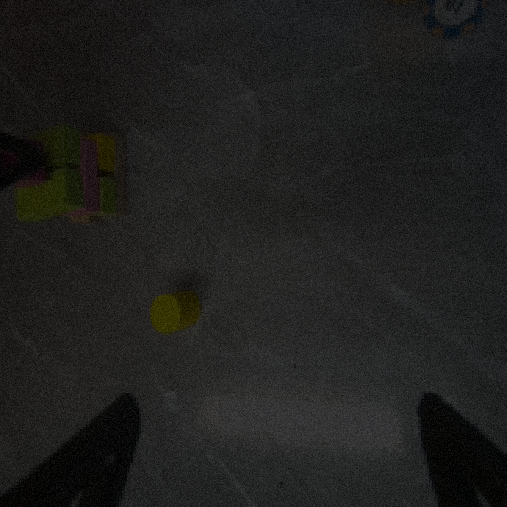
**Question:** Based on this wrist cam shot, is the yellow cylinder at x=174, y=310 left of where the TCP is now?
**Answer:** Yes.

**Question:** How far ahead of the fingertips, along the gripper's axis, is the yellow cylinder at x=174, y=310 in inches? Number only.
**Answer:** 4.8

